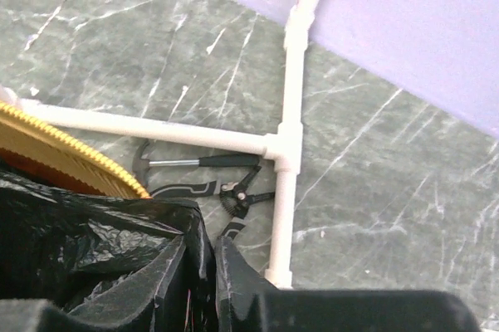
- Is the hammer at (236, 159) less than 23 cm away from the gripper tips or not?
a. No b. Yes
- a. No
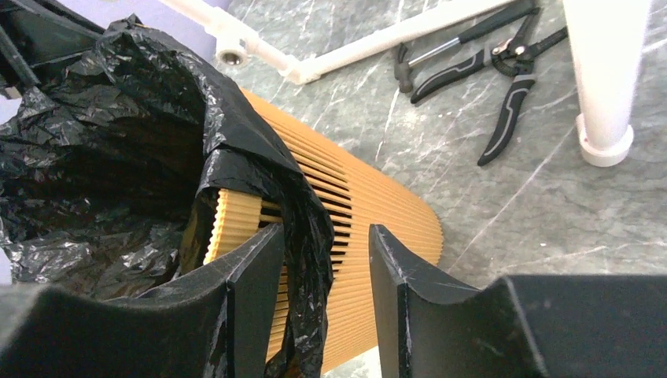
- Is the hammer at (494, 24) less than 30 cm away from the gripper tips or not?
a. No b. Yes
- a. No
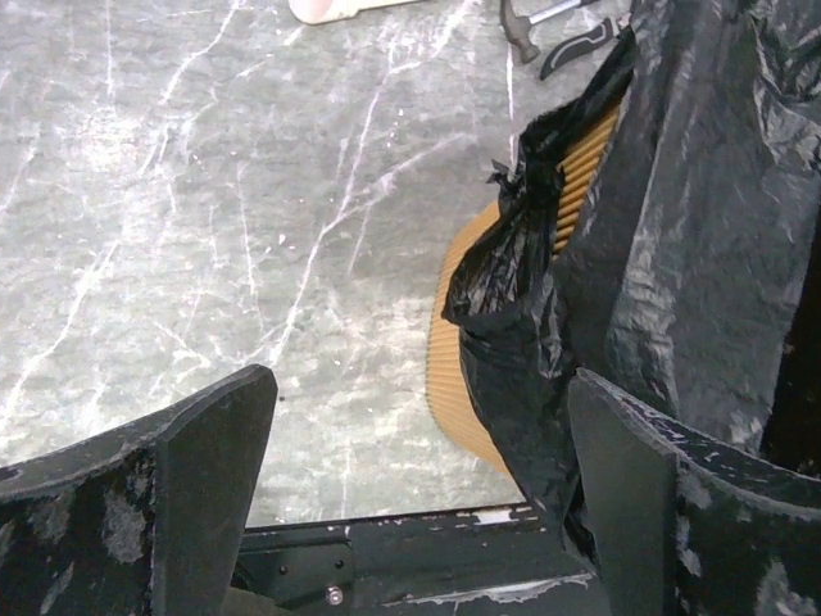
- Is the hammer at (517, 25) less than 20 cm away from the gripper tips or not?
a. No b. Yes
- a. No
